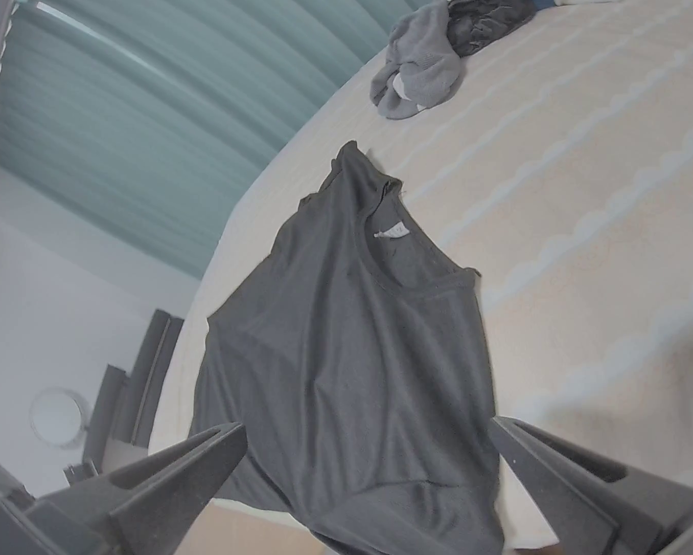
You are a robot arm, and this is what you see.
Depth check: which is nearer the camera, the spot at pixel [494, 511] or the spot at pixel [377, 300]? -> The spot at pixel [494, 511].
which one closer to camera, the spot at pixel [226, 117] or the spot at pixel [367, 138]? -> The spot at pixel [367, 138].
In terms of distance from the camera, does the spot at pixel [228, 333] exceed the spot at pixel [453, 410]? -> Yes.
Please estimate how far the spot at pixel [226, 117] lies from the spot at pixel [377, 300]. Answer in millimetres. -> 1759 millimeters.
